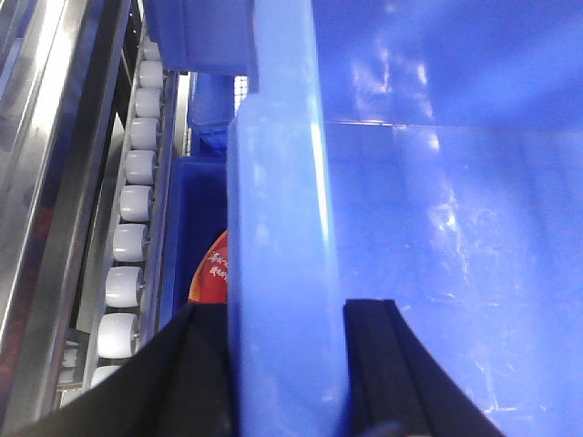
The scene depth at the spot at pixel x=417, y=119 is 31.4 cm.
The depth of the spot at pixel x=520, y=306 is 28.1 cm.
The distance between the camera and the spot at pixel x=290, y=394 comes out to 7.8 cm.
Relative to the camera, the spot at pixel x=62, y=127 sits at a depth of 38.4 cm.
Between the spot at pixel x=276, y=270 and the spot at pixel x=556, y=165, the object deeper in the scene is the spot at pixel x=556, y=165.
